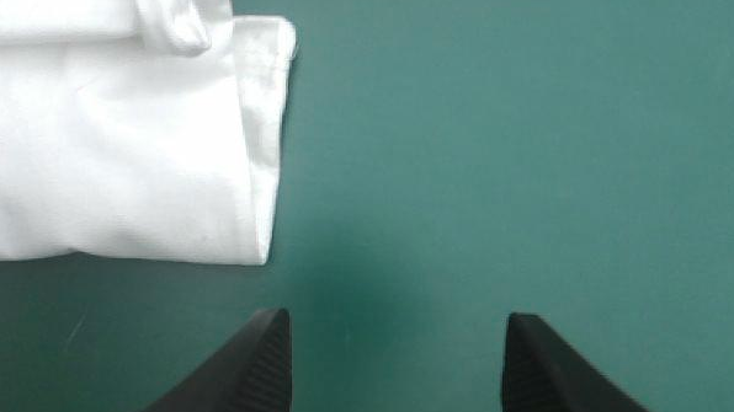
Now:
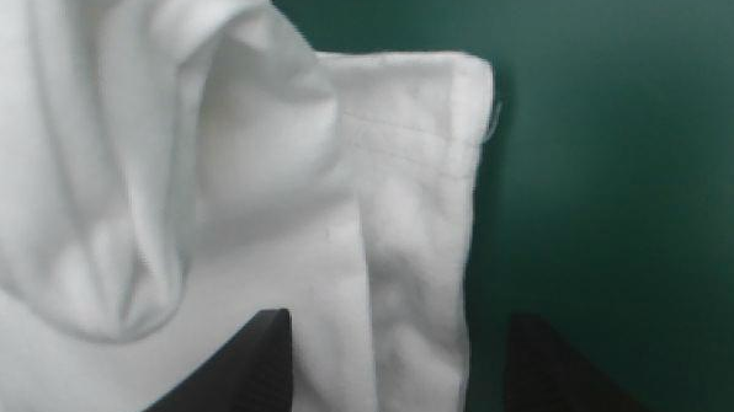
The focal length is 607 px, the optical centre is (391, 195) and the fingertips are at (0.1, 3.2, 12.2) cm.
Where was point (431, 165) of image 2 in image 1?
[267, 67]
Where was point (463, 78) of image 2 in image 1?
[283, 28]
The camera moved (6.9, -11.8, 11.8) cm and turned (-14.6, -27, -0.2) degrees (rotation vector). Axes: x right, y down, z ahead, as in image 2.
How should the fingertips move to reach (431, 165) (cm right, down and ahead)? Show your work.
In image 1: (267, 67)
Lens distortion: small
With the camera's turn undone = (267, 67) rotated by (14.6, 27, 0.2) degrees = (563, -114)
Parallax in y = -114 - 165 = -279 px
Pixels from centre = -114 - 195 = -309 px
Depth = (focal length × move down - pixels from centre × move ahead) / parallax = (607 × (-11.8) - (-309) × 11.8) / (-279) = (-7162.6 - (-3646.2)) / (-279) = -3516.4 / (-279) = 12.6 cm
Right of the camera = (x - centre x) × depth / focal length = (431 - 391) × 12.6 / 607 = 0.8 cm
Down from the camera = (y - centre y) × depth / focal length = (165 - 195) × 12.6 / 607 = -0.6 cm
Offset = (right, down, depth) - fingertips = (0.8, -0.6, 12.6) - (0.1, 3.2, 12.2) = (0.7, -3.8, 0.4) cm
Would the fingertips close on that exact spot? no
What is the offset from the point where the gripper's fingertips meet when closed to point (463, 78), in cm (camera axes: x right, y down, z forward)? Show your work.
In image 1: (283, 28)
Lens distortion: small
With the camera's turn undone = (283, 28) rotated by (14.6, 27, 0.2) degrees = (583, -166)
Parallax in y = -166 - 78 = -244 px
Pixels from centre = -166 - 195 = -361 px
Depth = (focal length × move down - pixels from centre × move ahead) / parallax = (607 × (-11.8) - (-361) × 11.8) / (-244) = (-7162.6 - (-4259.8)) / (-244) = -2902.8 / (-244) = 11.9 cm
Right of the camera = (x - centre x) × depth / focal length = (463 - 391) × 11.9 / 607 = 1.4 cm
Down from the camera = (y - centre y) × depth / focal length = (78 - 195) × 11.9 / 607 = -2.3 cm
Offset = (right, down, depth) - fingertips = (1.4, -2.3, 11.9) - (0.1, 3.2, 12.2) = (1.3, -5.5, -0.3) cm
Would the fingertips close on that exact spot? no
